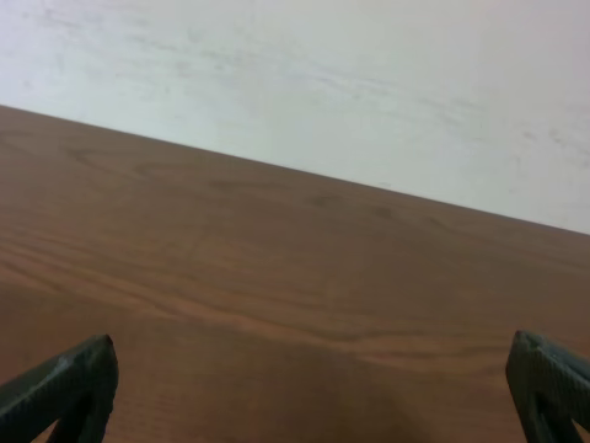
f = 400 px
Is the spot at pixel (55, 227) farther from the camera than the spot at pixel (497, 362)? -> yes
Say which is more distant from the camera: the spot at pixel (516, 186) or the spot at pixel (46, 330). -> the spot at pixel (516, 186)
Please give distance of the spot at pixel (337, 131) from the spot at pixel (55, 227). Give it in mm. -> 366 mm
